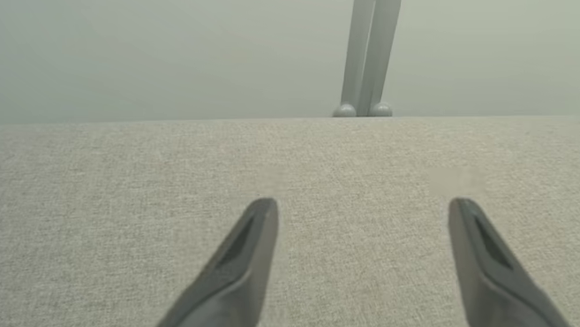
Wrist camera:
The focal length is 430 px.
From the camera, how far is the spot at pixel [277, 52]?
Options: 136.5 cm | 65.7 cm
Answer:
65.7 cm
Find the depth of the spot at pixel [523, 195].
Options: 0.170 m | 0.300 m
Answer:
0.300 m
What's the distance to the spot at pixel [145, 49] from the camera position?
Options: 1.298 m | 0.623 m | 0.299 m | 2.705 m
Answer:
0.623 m
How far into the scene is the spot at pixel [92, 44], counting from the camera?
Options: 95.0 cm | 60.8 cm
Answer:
60.8 cm
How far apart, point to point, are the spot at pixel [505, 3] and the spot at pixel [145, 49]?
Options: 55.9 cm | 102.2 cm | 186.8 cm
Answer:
55.9 cm
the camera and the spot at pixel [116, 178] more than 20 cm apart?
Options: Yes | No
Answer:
Yes
